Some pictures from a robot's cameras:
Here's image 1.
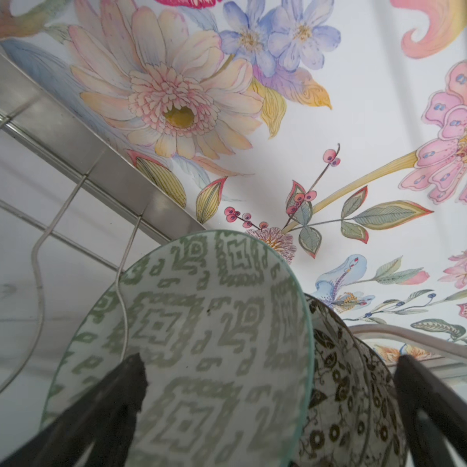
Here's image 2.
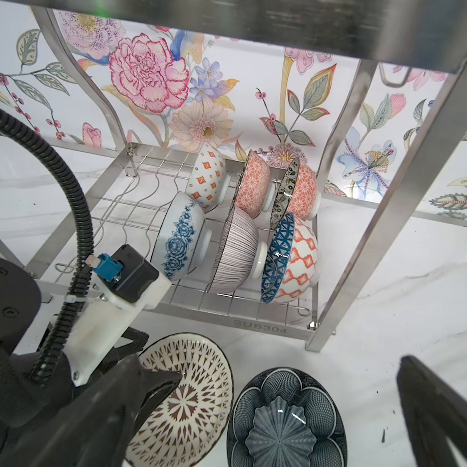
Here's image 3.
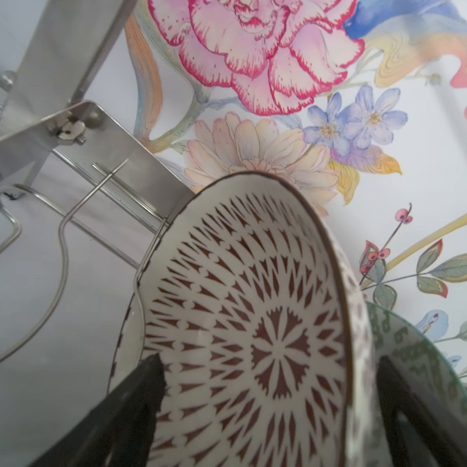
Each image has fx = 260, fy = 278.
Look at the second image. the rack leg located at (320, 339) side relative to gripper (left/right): Right.
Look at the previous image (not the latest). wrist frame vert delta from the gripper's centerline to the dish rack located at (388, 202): Up 0.7 in.
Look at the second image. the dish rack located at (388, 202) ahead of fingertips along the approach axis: 3.9 in.
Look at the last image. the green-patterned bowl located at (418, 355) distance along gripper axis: 0.7 in.
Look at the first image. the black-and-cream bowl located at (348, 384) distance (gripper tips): 4.2 in.
